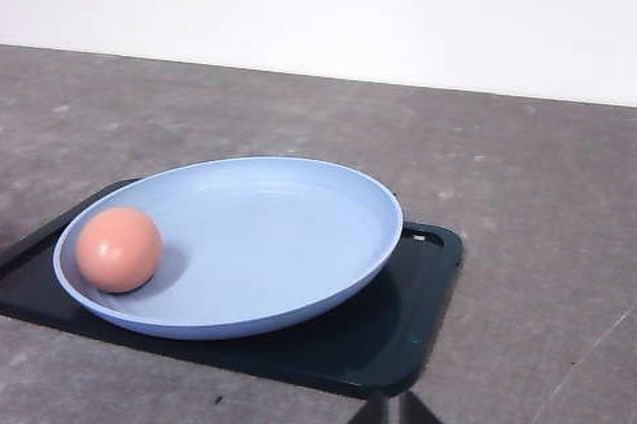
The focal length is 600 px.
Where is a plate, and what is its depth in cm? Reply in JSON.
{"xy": [271, 239], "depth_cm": 39.4}
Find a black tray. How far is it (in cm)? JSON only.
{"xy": [360, 350], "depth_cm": 31.3}
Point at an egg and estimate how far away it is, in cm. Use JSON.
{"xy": [117, 250], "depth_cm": 32.3}
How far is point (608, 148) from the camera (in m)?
0.575
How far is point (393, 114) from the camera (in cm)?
64.3
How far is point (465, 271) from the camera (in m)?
0.389
